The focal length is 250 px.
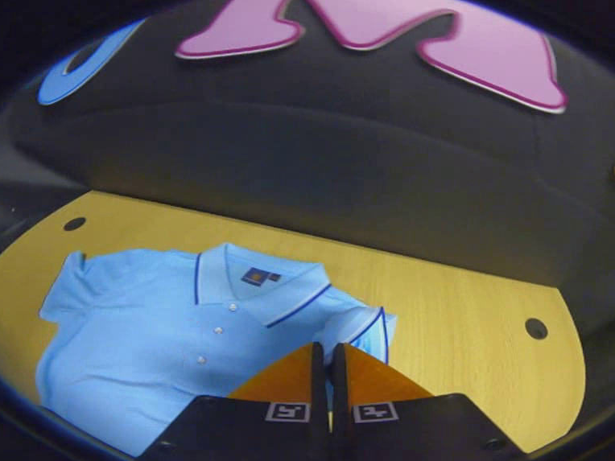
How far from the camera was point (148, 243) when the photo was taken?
341 mm

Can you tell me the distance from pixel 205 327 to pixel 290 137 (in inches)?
10.00

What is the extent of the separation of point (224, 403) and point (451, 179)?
292 mm

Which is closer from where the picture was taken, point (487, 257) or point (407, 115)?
point (407, 115)

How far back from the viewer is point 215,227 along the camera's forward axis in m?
0.39

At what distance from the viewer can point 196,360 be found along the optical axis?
0.626 ft

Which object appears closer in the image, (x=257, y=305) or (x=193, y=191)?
(x=257, y=305)

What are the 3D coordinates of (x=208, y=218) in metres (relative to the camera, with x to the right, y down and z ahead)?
(-0.178, -0.028, 0.413)

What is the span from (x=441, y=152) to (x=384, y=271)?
20.4 cm

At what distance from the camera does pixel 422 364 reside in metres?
0.20

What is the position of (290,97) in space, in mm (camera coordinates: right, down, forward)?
(-21, -159, 215)

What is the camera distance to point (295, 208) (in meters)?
0.35

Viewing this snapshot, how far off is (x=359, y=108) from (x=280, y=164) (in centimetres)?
12.6

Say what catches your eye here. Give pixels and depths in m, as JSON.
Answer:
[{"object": "light blue polo shirt", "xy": [148, 334], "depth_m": 0.204}, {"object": "wooden table", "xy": [471, 326], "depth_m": 0.246}]

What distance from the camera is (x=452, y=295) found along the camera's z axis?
29.7 centimetres

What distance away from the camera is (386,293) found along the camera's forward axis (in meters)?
0.30

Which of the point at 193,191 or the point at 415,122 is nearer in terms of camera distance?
the point at 415,122

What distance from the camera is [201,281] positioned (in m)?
0.28
